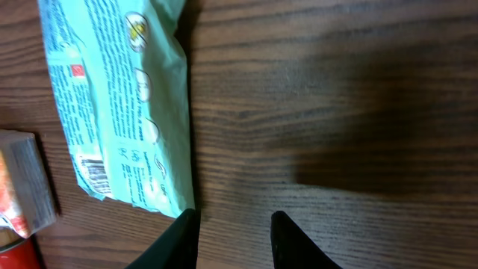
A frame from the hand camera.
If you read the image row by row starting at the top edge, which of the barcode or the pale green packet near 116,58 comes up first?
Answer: the pale green packet
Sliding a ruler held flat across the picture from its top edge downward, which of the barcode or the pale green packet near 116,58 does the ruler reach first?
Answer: the pale green packet
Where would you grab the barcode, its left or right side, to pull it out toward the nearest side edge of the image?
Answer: left
